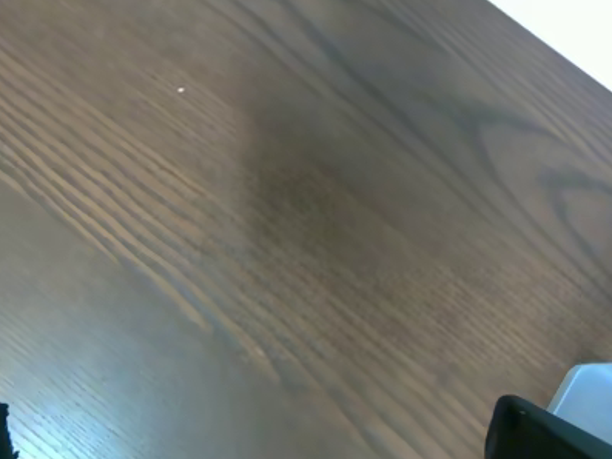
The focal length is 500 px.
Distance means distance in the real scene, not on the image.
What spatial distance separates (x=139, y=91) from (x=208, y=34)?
7.2cm

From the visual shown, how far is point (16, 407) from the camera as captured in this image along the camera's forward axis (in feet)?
0.976

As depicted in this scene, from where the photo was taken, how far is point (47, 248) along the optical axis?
321mm

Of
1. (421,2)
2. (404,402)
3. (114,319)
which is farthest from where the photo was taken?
(421,2)

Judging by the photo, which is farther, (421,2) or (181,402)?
(421,2)

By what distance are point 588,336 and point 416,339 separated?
14.6 centimetres

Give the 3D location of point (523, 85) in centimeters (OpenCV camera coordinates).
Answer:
(18.0, -12.1, 45.2)

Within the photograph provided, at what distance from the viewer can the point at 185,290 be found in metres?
0.343

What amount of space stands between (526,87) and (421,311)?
216mm

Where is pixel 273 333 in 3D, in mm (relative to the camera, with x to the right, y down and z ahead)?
(-24, 74, 354)

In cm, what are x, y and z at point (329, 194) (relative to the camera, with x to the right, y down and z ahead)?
(1.6, -2.6, 38.6)

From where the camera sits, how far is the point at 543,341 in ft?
1.351

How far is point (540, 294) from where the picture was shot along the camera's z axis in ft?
1.374

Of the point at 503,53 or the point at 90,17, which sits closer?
the point at 90,17

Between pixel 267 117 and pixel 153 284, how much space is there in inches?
5.97

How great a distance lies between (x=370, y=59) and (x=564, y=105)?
0.175 metres

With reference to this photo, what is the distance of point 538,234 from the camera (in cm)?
42.9

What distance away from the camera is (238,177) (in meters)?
0.368

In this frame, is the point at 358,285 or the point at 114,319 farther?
the point at 358,285

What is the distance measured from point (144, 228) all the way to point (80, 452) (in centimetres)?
15.5

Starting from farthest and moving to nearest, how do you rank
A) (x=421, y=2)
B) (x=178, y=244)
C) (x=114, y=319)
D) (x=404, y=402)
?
(x=421, y=2) → (x=404, y=402) → (x=178, y=244) → (x=114, y=319)

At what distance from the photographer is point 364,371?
0.367 metres

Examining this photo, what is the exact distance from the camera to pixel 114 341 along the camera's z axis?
0.323m
